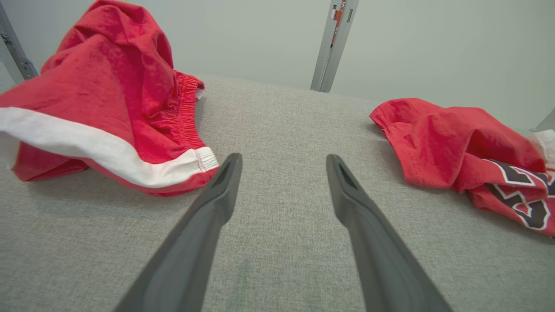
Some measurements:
Compare the depth of the metal post located at (333, 43) and the jersey located at (455, 143); which is closer to the camera? -> The jersey.
Please report the distance between the lens and pixel (354, 90). -> 76.0 cm.
The metal post located at (333, 43) from the jersey located at (455, 143), distance? -> 56.2 cm.
What depth would a depth sensor at the camera report for pixel (184, 27)? -> 63.6 cm.
Do you think pixel (258, 277) or pixel (173, 112) is closer to the camera? -> Pixel (258, 277).
Find the distance between the shorts located at (109, 95) and the camera. -> 15.5 cm.
Of pixel (268, 134) and pixel (261, 216), which lies nearer to the camera? -> Pixel (261, 216).
